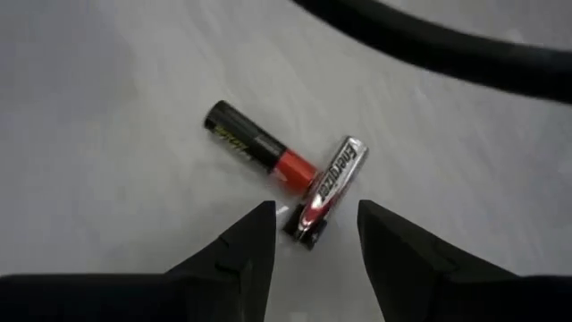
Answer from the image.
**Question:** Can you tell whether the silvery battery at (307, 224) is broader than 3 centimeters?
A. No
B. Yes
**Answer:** A.

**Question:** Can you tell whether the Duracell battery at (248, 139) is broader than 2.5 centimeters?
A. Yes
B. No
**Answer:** B.

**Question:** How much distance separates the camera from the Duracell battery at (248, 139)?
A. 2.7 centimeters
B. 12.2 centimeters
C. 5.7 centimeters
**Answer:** B.

